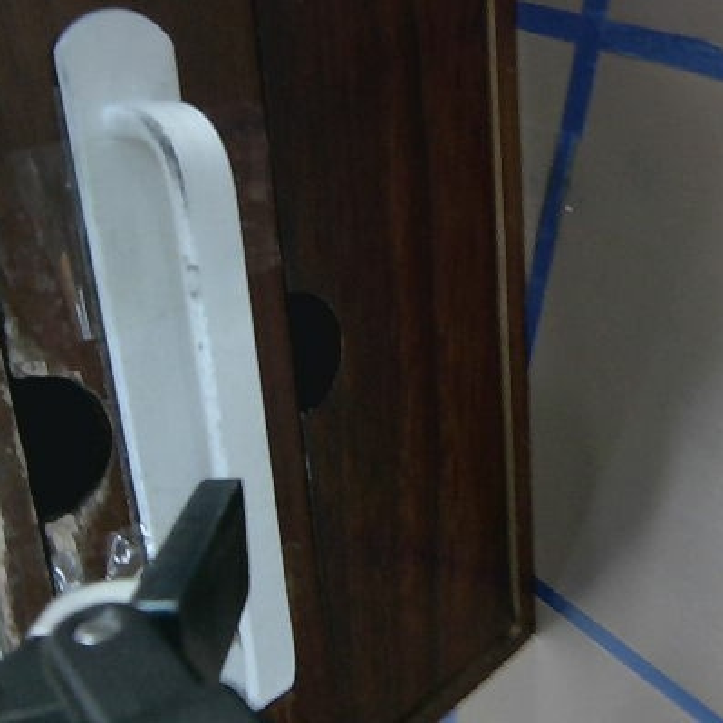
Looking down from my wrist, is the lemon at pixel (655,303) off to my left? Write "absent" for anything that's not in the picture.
absent
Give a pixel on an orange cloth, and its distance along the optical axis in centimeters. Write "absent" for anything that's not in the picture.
absent
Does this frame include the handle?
yes
